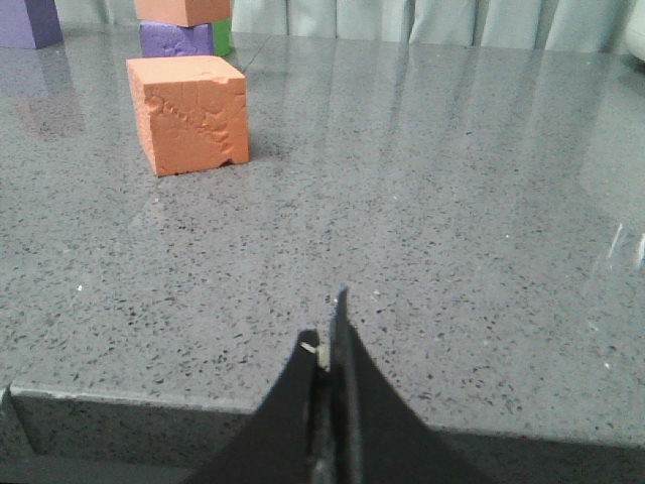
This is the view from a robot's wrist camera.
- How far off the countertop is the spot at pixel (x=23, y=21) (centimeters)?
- It's 3.2 centimetres up.
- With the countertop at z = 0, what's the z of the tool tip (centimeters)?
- The tips are 5.8 centimetres up.
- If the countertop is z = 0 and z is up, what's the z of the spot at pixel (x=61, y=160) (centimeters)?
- It's 0.0 centimetres up.
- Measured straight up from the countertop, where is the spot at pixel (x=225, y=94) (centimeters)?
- It's 4.9 centimetres up.
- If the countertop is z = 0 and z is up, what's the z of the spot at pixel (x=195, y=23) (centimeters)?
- It's 6.2 centimetres up.
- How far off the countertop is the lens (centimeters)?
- It's 14.7 centimetres up.
